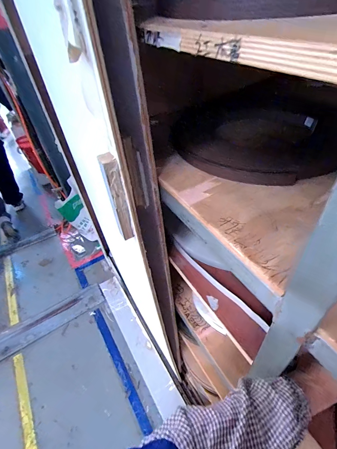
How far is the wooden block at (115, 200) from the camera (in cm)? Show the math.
Edges: (105, 152), (130, 238)
Real size: about 13.6 cm
Apparent size = sqrt((130 - 105)^2 + (238 - 152)^2) = 90 px
Focal length: about 250 px
Distance from the camera = focal length * real size / apparent size = 250 * 13.6 / 90 = 37.8 cm
